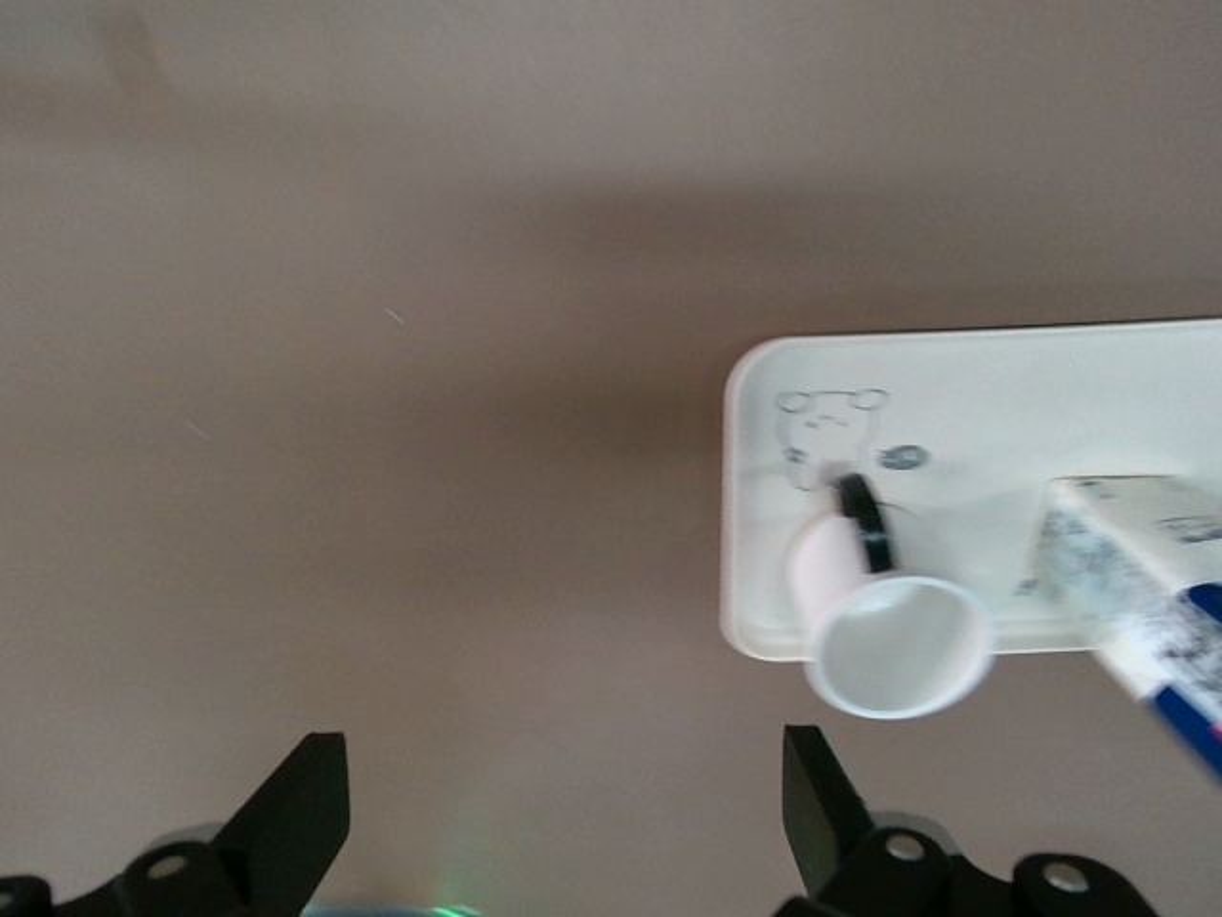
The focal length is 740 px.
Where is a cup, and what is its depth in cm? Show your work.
Location: (913, 660)
Endpoints: (811, 522), (942, 708)
Size in pixels = √((942 - 811)² + (708 - 522)²) = 228 px
True size ≈ 12.3 cm
Depth = focal length · true size / size in pixels = 740 · 12.3 / 228 = 39.9 cm
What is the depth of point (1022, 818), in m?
0.56
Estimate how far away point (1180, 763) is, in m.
0.53
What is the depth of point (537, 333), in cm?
39.7
